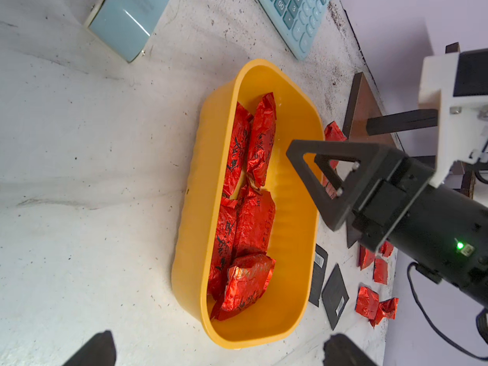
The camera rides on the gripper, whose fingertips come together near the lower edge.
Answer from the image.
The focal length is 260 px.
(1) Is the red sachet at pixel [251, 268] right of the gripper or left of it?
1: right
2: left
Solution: 1
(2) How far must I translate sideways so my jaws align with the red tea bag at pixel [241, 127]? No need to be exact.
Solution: 19 mm right
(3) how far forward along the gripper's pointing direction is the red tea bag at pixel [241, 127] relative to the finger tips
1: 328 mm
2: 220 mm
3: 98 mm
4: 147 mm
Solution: 2
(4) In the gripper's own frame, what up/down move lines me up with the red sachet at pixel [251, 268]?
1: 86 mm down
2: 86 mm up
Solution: 1
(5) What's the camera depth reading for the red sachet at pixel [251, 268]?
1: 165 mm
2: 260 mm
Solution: 2
